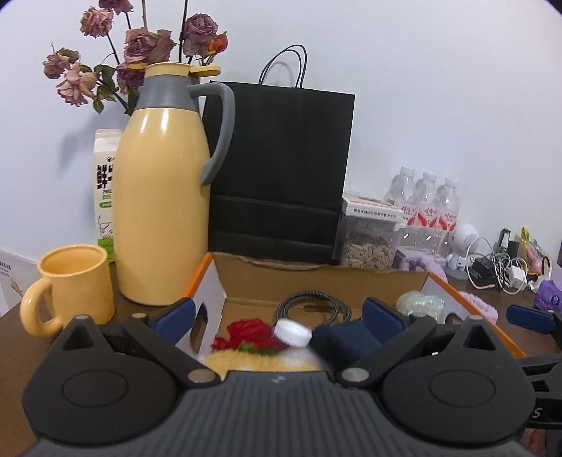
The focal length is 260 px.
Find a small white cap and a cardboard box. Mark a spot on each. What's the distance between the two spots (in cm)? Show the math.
Small white cap: at (293, 334), depth ≈ 19.3 cm
Cardboard box: at (235, 288), depth ≈ 34.3 cm
Gap across the image ≈ 7.1 cm
Depth gap = 34.3 − 19.3 = 15.0 cm
Distance = √(gap across the image² + depth gap²) = √(7.1² + 15.0²) = 16.6 cm
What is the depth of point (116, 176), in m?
0.272
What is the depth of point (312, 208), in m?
0.433
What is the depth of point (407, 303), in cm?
30.2
